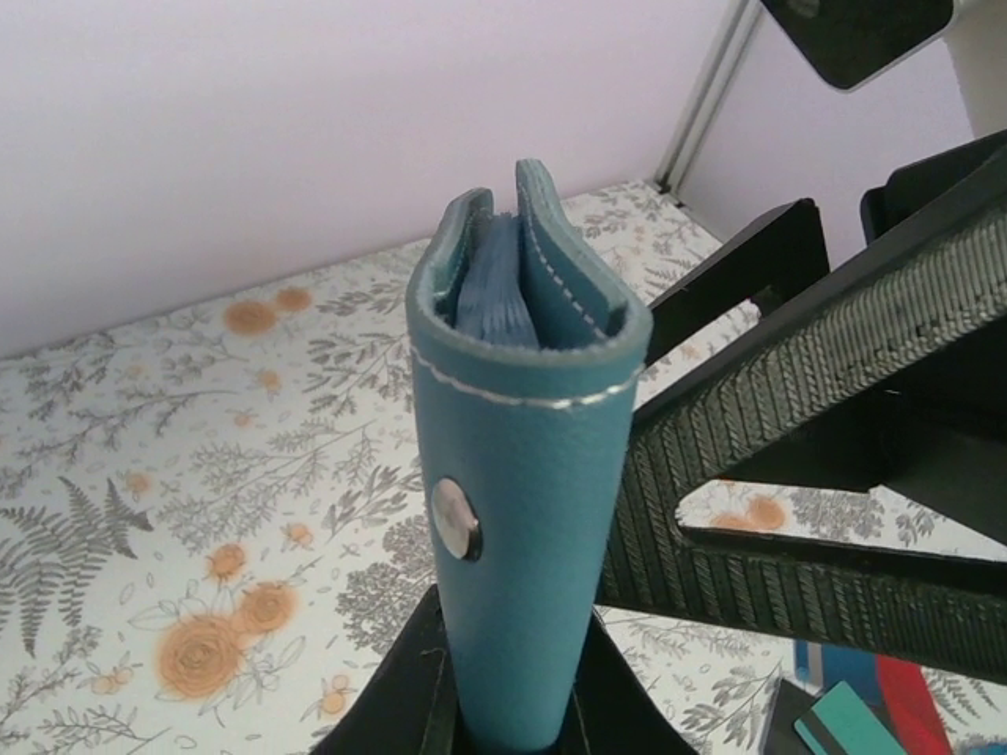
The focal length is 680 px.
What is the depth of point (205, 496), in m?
0.434
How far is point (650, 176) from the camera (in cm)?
85.6
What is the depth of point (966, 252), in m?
0.066
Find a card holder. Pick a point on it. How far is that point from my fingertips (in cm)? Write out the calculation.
Where the fingertips would meet: pixel (507, 621), depth ≈ 9.5 cm
Card holder: pixel (526, 400), depth ≈ 4.6 cm
Forward = object depth − fingertip depth = 4.6 − 9.5 = -4.9 cm
Right of the fingertips ≈ 0.0 cm
Down from the fingertips ≈ -3.3 cm
Total distance = √(forward² + right² + down²) = √((-4.9)² + 0.0² + (-3.3)²) = 5.9 cm
